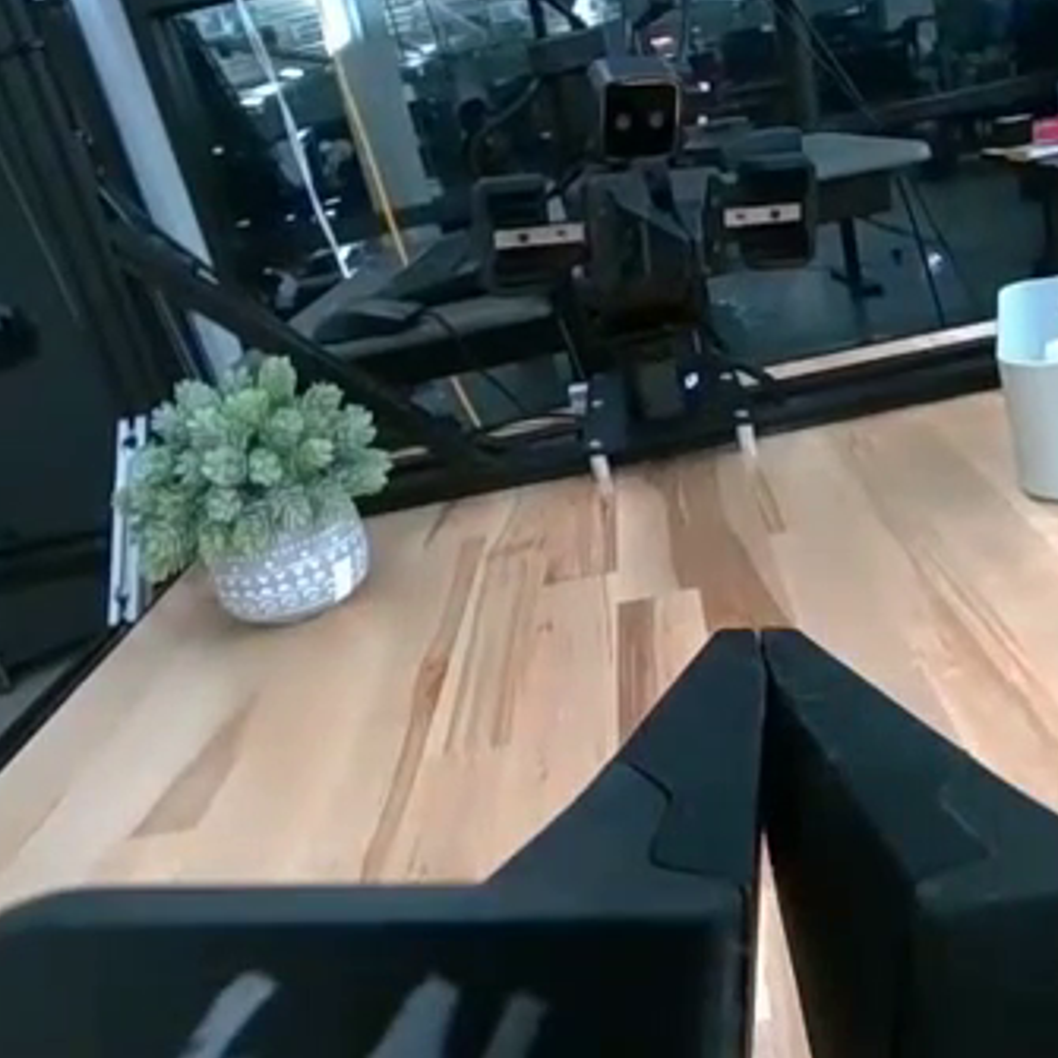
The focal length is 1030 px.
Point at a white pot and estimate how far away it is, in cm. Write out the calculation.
Pixel: (282, 585)
Edge pixels: (222, 606), (367, 545)
Apparent size = √((367 - 222)² + (606 - 545)²) = 157 px
Actual size ≈ 8.8 cm
Depth = focal length × actual size / apparent size = 1030 × 8.8 / 157 = 57.7 cm
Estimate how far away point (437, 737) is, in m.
0.460
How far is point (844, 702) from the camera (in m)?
0.086
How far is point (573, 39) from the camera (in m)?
0.601
